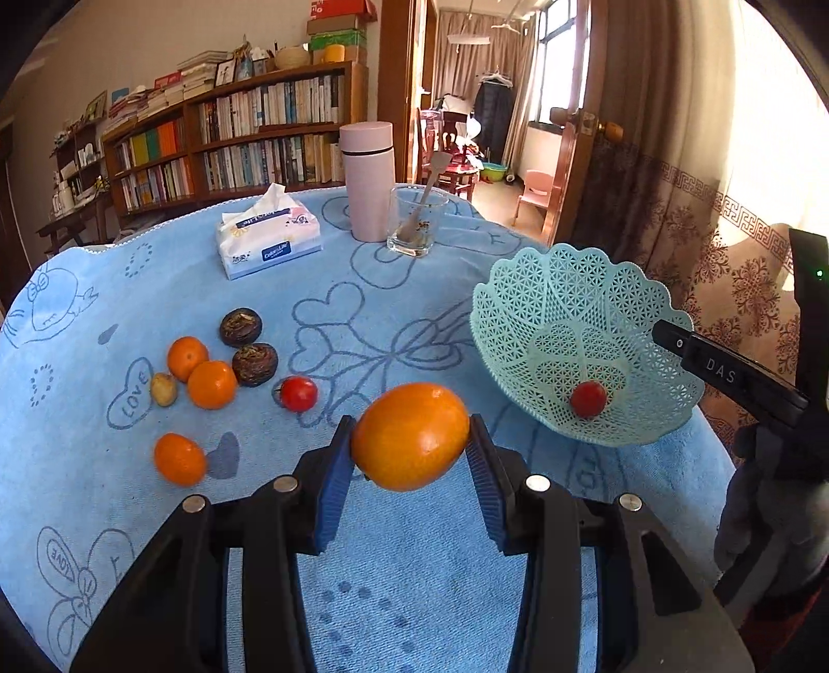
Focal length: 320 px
Q: To tow the teal basket at (557, 319) closer to the centre of the photo, which side of it should the rope be tied to, left or right?
A: Left
Q: Which is horizontally closer to the image's left edge, the red tomato at (588, 400) or the dark brown fruit at (254, 363)?
A: The dark brown fruit
Q: Assuming the lens faces north, is the smooth orange fruit at (407, 440) east or west of the dark brown fruit at (254, 363)?
A: East
Q: If you kept only the pixel columns with index below width / 2, would the teal basket at (557, 319) still be visible?
A: No
Q: Tapping the smooth orange fruit at (407, 440) on its left side as the camera sees it: will that move the smooth orange fruit at (407, 440) away from the red tomato at (588, 400)?
A: No
